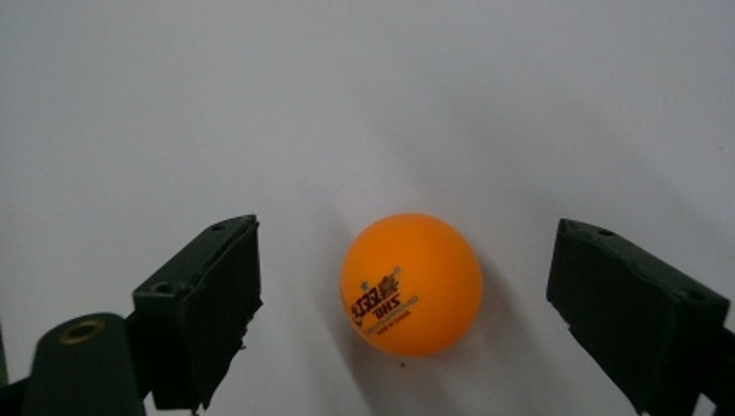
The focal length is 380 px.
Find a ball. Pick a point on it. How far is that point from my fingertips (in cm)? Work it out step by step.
Where the fingertips would meet: at (396, 229), depth: about 11.2 cm
Ball: at (411, 286), depth: about 9.5 cm
Forward = object depth - fingertip depth = 9.5 - 11.2 = -1.7 cm
Right of the fingertips: about 0.2 cm
Down from the fingertips: about 1.3 cm
Total distance = sqrt(forward^2 + right^2 + down^2) = sqrt((-1.7)^2 + 0.2^2 + 1.3^2) = 2.1 cm
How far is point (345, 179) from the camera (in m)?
0.15
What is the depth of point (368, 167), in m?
0.15
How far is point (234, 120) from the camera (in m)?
0.17
